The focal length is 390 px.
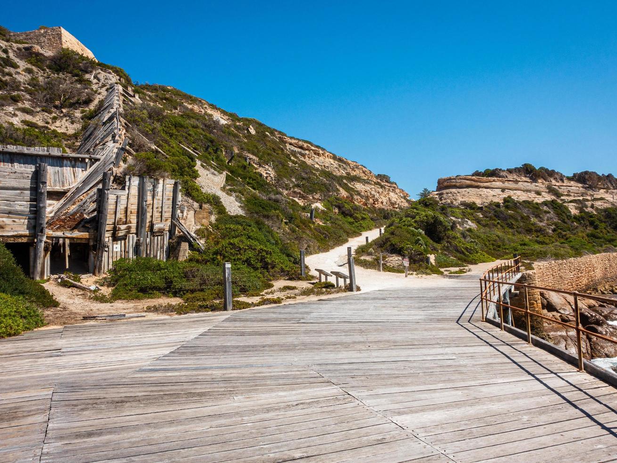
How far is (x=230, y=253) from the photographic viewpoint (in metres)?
15.5

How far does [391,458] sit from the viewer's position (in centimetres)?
311

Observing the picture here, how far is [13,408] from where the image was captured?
3870 mm

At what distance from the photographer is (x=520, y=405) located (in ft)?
13.9

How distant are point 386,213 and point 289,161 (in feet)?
47.9

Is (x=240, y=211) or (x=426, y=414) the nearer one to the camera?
(x=426, y=414)

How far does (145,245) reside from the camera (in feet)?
46.3

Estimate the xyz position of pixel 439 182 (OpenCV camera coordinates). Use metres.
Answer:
(25.22, -9.58, 75.98)

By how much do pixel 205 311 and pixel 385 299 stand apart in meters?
5.27

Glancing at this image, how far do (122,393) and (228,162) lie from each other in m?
32.2

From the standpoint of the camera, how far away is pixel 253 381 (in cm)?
483

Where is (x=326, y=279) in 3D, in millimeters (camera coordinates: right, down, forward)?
(705, 1949, 15637)

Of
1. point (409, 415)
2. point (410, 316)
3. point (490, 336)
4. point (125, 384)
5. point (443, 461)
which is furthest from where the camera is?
point (410, 316)

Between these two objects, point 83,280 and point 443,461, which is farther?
point 83,280

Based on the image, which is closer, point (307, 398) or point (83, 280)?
point (307, 398)

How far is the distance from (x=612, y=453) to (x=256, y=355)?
4270 mm

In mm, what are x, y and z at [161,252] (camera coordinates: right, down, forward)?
(-5754, 797, 14837)

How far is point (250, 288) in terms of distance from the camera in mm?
13272

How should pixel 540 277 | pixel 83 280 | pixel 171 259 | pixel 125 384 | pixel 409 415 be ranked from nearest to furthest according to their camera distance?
pixel 409 415 < pixel 125 384 < pixel 83 280 < pixel 171 259 < pixel 540 277

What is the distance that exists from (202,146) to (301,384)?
31.4 metres

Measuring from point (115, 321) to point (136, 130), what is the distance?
17.6 m

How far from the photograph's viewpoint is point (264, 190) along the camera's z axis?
33.2 metres

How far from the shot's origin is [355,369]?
5.37 m
